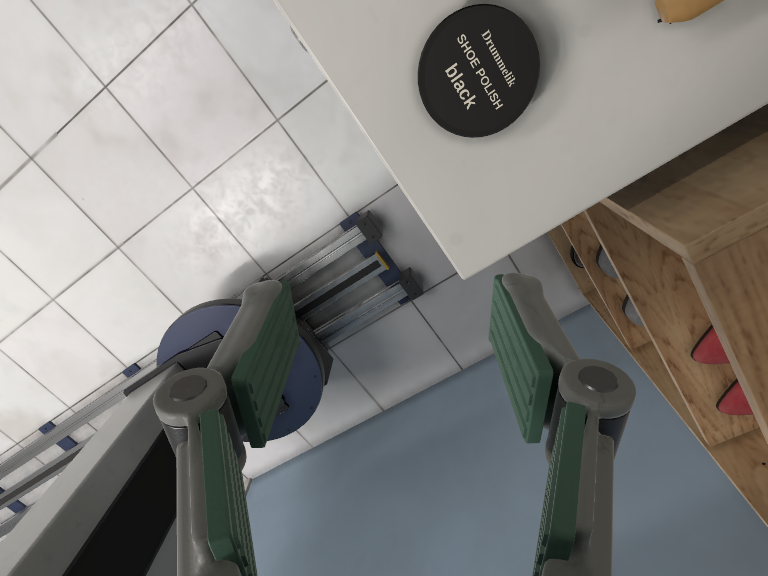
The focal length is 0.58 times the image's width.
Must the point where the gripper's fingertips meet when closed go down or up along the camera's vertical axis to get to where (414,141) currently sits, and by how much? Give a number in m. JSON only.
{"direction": "up", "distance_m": 0.115}

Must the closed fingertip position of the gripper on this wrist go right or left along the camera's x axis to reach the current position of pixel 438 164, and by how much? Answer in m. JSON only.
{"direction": "right", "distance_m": 0.036}

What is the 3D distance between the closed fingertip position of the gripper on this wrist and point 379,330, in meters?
1.25

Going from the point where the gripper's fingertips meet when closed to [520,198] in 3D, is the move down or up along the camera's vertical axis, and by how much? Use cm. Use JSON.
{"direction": "up", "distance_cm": 7.8}

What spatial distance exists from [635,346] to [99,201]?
139.9 centimetres

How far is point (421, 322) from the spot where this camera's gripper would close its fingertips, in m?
1.24

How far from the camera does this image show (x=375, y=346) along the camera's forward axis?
1407mm

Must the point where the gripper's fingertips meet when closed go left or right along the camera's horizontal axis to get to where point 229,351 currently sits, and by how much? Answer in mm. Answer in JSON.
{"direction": "left", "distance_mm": 40}

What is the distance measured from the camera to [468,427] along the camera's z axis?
120.8 centimetres

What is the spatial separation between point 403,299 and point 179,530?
1.24 m

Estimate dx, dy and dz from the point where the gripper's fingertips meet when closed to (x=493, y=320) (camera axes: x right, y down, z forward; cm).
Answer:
(3.1, -0.3, 0.4)

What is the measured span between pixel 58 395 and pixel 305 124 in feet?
4.15

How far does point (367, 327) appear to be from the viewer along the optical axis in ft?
4.53

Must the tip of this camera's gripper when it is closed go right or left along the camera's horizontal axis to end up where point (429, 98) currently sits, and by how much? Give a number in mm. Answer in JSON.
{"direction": "right", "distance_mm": 26}

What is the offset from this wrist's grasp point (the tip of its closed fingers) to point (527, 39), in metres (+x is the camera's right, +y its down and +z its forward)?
(0.083, -0.160, 0.134)

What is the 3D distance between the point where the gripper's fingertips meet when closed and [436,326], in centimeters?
124.5

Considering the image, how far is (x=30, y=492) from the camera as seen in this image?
1761mm

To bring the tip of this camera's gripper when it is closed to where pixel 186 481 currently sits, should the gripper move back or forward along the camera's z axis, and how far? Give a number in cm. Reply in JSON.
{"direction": "back", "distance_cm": 4.8}

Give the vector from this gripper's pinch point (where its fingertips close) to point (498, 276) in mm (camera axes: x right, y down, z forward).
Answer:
(32, -16, 0)

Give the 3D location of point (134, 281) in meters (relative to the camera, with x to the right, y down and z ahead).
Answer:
(-0.739, -0.019, 1.348)
